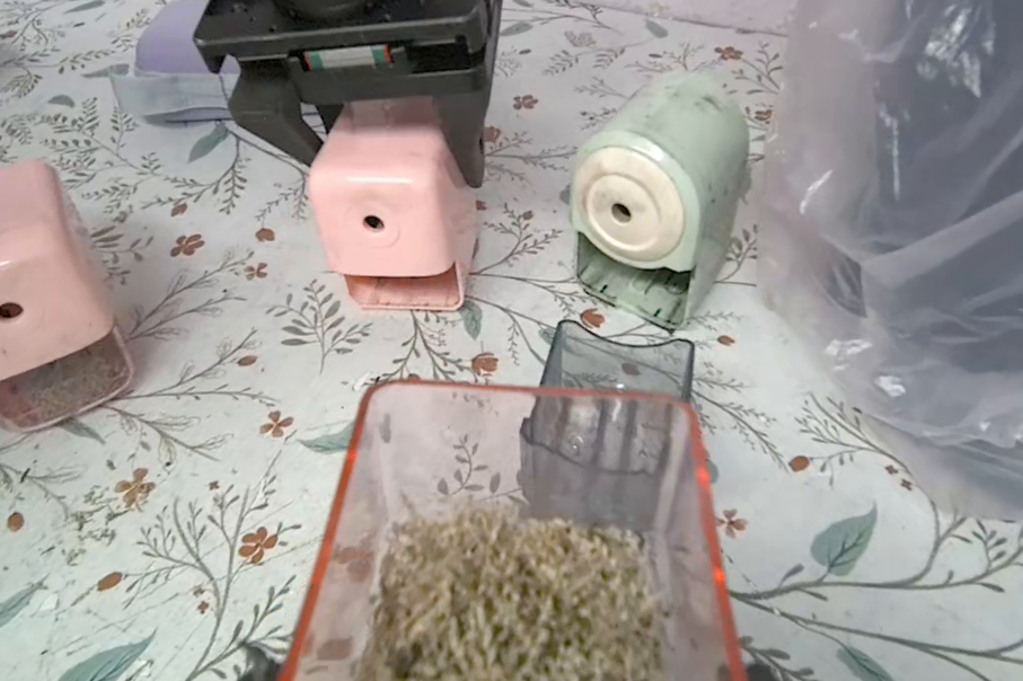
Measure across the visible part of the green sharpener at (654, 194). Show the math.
Physical size ≈ 10.2 cm
Edge pixels: (616, 305), (696, 74)
Apparent size = √((696 − 616)² + (305 − 74)²) = 244 px
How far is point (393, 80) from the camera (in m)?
0.27
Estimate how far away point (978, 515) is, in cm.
26.6
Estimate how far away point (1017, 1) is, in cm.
19.1
